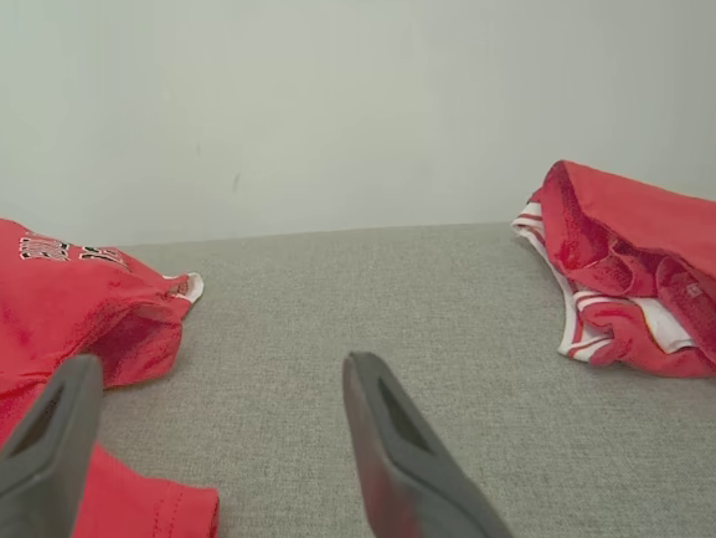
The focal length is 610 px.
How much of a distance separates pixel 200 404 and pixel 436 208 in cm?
41.1

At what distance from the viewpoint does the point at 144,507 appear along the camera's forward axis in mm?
192

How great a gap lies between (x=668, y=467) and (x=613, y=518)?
1.45 inches

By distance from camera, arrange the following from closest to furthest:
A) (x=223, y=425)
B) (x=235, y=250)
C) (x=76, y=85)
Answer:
(x=223, y=425)
(x=235, y=250)
(x=76, y=85)

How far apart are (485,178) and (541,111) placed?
0.072 metres

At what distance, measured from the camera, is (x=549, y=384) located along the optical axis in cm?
28.3

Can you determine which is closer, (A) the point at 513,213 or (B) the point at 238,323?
(B) the point at 238,323

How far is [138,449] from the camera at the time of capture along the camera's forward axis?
0.795 feet

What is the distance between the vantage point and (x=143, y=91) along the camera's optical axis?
1.933ft

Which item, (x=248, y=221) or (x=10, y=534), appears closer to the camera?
(x=10, y=534)

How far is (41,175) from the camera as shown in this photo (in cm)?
61.5

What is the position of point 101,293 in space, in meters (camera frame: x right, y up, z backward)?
(-0.116, -0.010, -0.264)

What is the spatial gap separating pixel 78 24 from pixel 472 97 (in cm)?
36.8

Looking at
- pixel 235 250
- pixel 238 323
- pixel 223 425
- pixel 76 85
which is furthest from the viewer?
pixel 76 85

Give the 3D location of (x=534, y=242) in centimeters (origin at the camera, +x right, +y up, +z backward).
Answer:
(10.8, 1.5, -41.2)

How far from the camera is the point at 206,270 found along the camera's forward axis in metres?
0.408

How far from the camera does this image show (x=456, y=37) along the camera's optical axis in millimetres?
581

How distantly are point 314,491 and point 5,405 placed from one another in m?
0.136

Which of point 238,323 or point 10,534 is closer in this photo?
point 10,534

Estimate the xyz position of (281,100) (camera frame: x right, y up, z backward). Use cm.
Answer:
(-7.4, 15.8, -59.6)

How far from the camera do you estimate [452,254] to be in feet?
1.364

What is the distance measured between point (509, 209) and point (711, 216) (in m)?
0.281

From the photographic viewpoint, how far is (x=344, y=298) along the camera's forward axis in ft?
1.175
